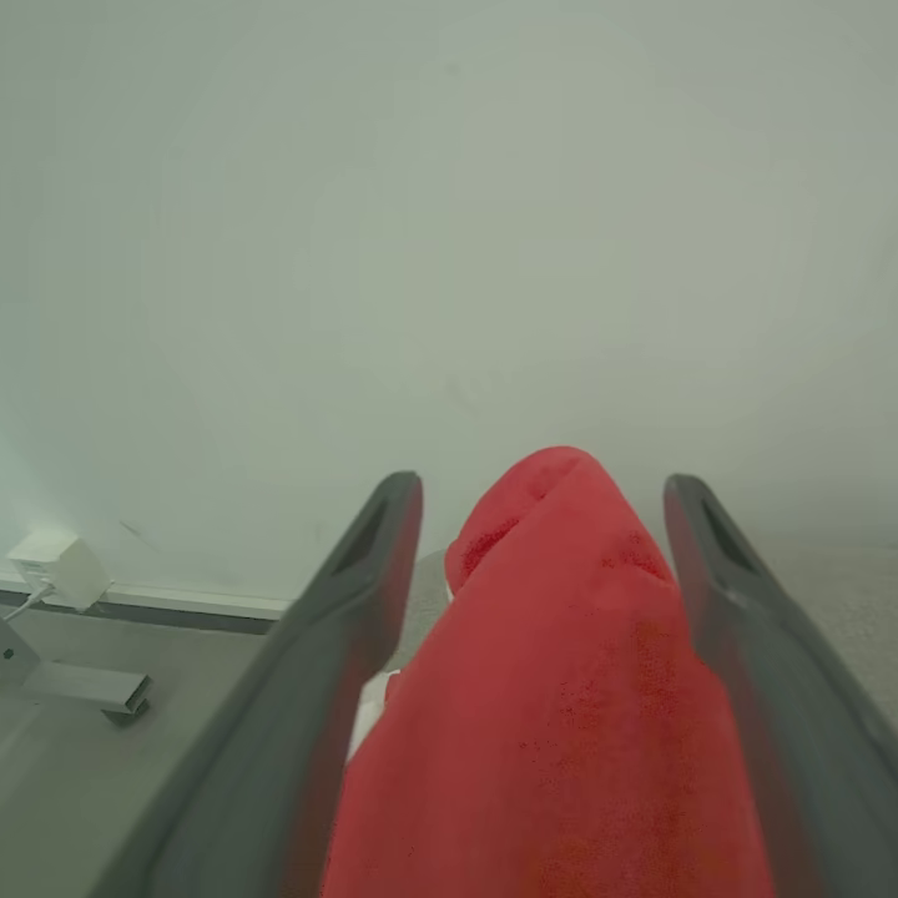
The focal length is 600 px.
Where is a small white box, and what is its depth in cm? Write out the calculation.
Location: (55, 563)
Edges: (33, 534), (91, 606)
Size in pixels = √((91 - 33)² + (606 - 534)²) = 92 px
Real size ≈ 11.6 cm
Distance from the camera = focal length · real size / size in pixels = 600 · 11.6 / 92 = 75.7 cm
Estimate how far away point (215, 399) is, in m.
0.566
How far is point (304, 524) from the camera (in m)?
0.633
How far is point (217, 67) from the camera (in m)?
0.408
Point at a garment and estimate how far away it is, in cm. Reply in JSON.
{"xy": [544, 781], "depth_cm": 12.8}
